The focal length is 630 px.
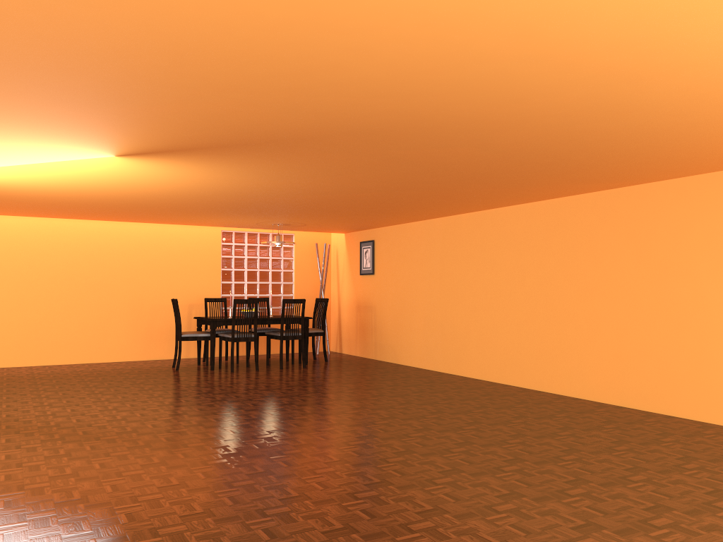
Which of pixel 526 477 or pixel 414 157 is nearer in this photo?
pixel 526 477

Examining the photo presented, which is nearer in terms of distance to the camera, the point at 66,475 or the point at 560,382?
the point at 66,475

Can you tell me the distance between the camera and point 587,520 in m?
2.45

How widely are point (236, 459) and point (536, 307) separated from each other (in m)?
3.33

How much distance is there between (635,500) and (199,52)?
2.51 meters

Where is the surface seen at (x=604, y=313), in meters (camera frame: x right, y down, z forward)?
(1.96, 0.34, 5.04)

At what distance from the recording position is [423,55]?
217 centimetres

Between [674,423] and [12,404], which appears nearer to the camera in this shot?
[674,423]

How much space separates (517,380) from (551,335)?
24.2 inches

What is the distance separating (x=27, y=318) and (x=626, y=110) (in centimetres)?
694

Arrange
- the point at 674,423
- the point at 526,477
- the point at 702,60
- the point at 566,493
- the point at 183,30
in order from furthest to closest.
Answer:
the point at 674,423 > the point at 526,477 > the point at 566,493 > the point at 702,60 > the point at 183,30

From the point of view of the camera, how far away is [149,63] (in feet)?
7.38

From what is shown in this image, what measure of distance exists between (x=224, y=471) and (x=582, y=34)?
249cm

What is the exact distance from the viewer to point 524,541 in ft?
7.37

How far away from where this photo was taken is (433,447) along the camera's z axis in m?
3.60

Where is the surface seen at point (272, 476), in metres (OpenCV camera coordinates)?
(-0.43, 0.99, 3.03)

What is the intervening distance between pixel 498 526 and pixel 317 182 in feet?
9.78

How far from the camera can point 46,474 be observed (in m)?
3.04

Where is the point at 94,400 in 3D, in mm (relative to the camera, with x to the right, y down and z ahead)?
(-2171, 1052, 5086)

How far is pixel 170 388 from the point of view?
5718 millimetres

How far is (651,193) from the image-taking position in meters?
4.69

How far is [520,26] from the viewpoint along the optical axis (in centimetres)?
193

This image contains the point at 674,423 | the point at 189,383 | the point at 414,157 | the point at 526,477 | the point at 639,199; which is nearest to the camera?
the point at 526,477
